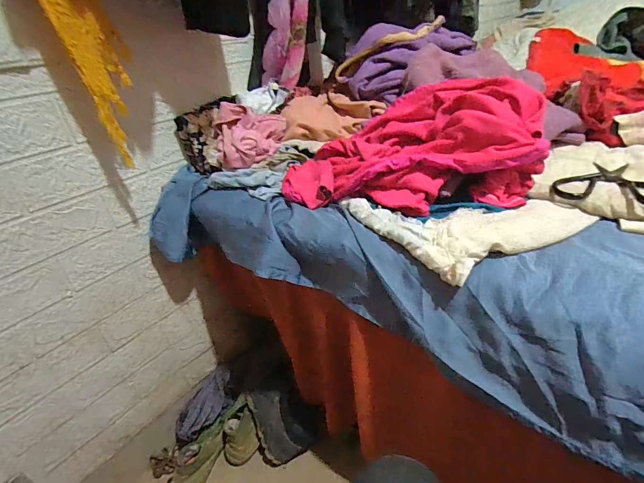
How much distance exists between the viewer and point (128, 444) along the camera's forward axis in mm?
773

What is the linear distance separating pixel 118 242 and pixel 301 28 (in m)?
0.564

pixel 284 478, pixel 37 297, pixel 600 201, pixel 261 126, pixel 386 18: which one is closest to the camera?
pixel 600 201

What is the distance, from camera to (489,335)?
1.277 ft

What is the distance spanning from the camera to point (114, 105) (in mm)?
532

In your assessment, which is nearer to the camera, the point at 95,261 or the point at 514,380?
the point at 514,380

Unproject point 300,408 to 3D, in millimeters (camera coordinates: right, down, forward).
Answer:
(-54, 417, 861)

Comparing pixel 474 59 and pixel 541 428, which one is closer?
pixel 541 428

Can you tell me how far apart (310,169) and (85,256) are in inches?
16.59

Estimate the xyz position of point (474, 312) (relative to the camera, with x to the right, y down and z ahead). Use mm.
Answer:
(174, 81, 394)

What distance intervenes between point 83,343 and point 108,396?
0.150 metres

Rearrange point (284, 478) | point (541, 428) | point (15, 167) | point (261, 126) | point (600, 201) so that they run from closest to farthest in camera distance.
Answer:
1. point (541, 428)
2. point (600, 201)
3. point (15, 167)
4. point (261, 126)
5. point (284, 478)

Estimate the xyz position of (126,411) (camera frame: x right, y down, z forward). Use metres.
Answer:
(-0.427, 0.370, 0.751)

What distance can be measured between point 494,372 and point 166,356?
0.690m

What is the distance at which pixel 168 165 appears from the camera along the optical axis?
2.232 feet

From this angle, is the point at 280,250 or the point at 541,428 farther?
the point at 280,250

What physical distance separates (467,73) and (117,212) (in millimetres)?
680

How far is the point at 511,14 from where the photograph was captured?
2.054 meters

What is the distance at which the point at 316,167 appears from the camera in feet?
1.886

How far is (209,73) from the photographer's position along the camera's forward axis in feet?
2.315

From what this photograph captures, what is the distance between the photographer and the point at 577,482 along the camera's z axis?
19.39 inches

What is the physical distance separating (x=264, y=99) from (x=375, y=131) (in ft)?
0.929

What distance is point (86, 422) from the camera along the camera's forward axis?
688 millimetres
